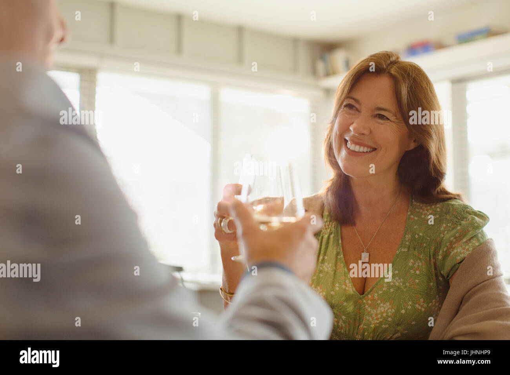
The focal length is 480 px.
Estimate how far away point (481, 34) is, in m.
3.46
